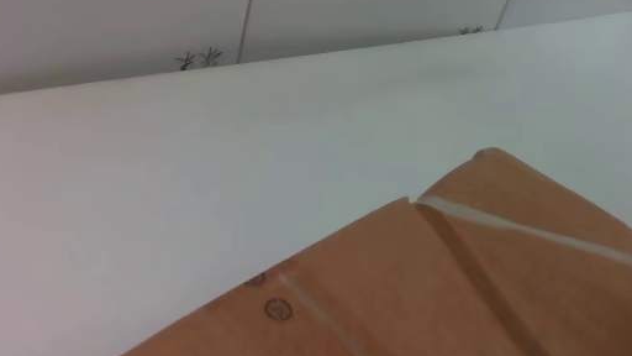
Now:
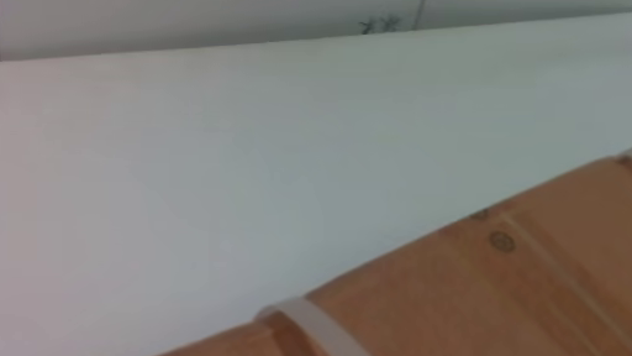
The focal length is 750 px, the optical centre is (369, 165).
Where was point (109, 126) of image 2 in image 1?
out of view
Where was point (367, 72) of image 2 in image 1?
[183, 112]
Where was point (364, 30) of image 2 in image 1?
[182, 66]
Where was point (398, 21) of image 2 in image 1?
[219, 54]
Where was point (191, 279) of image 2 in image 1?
out of view
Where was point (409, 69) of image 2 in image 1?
[229, 106]
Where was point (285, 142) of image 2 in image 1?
[86, 197]
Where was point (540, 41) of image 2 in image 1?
[366, 69]
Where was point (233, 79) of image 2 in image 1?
[27, 130]
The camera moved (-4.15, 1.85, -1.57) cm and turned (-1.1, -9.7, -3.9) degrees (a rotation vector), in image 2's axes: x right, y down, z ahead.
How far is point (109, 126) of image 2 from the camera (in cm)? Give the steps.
Same point in image 1: out of view, so can't triangulate
Depth by eye ~ 52.3 cm
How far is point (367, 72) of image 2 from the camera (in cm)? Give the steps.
Same point in image 1: (183, 112)
Lens distortion: small
With the camera's turn undone = (183, 112) rotated by (1.1, 9.7, 3.9) degrees = (318, 91)
Parallax in x = 318 - 367 = -49 px
Pixels from centre = 318 - 369 = -51 px
Depth = (focal length * move right - pixels from centre * move ahead) / parallax = (750 * (-4.15) - (-51) * (-1.57)) / (-49) = (-3112.5 - 80.07) / (-49) = -3192.57 / (-49) = 65.2 cm
